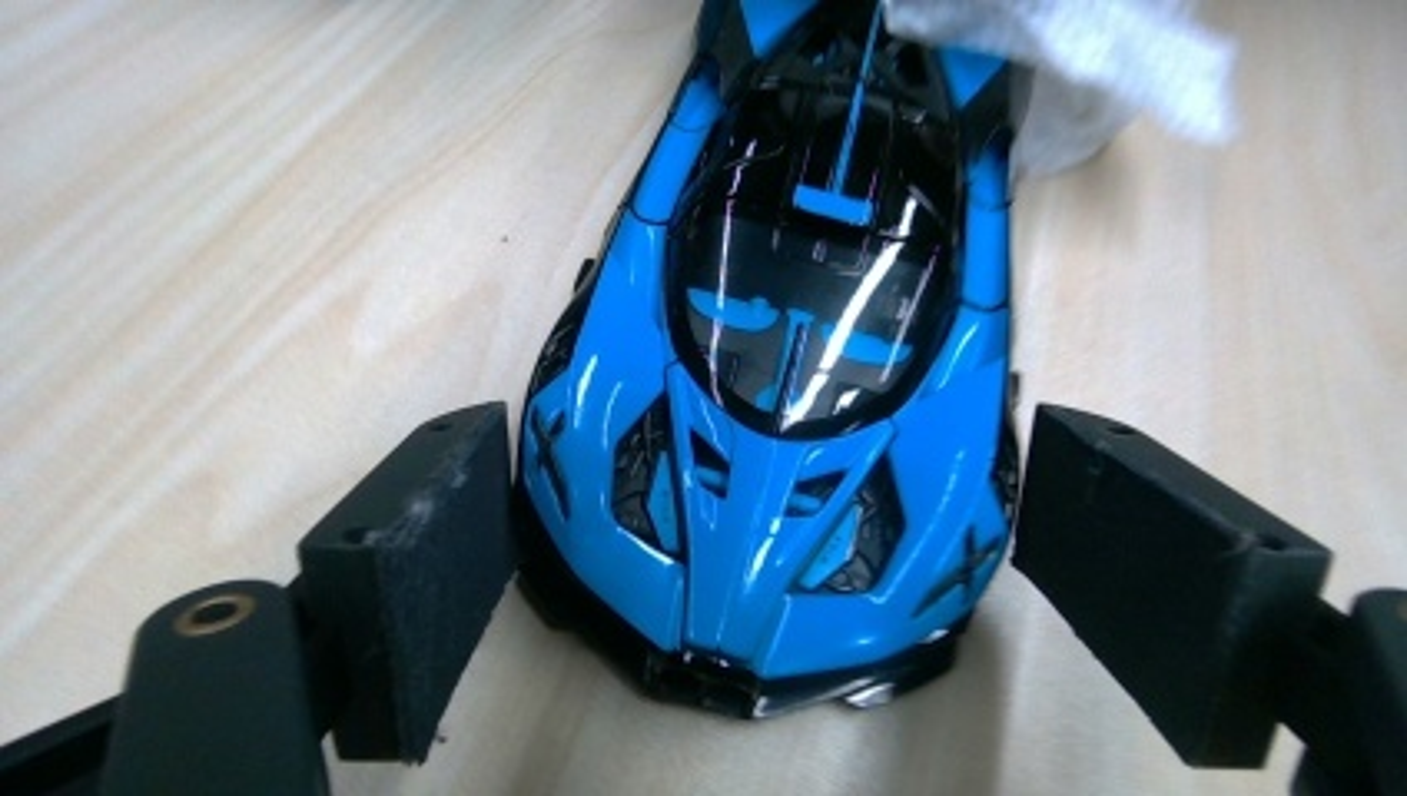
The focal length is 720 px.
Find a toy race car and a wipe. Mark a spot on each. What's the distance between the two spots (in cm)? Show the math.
Toy race car: pixel (768, 452), depth ≈ 8.3 cm
Wipe: pixel (1126, 58), depth ≈ 12.8 cm
Difference in the image plane ≈ 9.6 cm
Depth difference = 12.8 − 8.3 = 4.5 cm
Total distance = √(difference in the image plane² + depth difference²) = √(9.6² + 4.5²) = 10.6 cm
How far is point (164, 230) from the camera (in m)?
0.135
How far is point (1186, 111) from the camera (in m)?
0.130
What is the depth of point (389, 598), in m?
0.062
